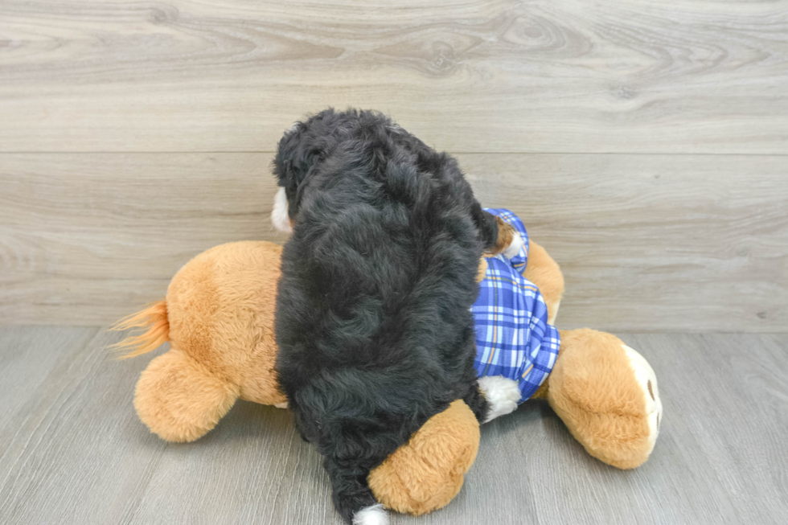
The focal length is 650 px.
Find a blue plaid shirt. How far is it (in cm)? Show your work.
Pixel: (514, 321)
Edge pixels: (501, 209), (522, 402)
Apparent span = sqrt((522 - 501)**2 + (402 - 209)**2) = 194 px
Real span ~ 15.4 cm
Distance from the camera = focal length * real span / apparent span = 650 * 15.4 / 194 = 51.6 cm
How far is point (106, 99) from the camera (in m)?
0.60
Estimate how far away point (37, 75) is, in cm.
59.3
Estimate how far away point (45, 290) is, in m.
0.69
